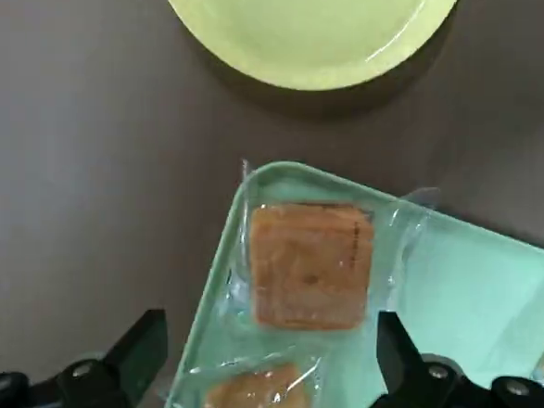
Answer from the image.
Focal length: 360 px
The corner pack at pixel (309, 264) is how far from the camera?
210 mm

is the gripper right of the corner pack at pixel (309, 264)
No

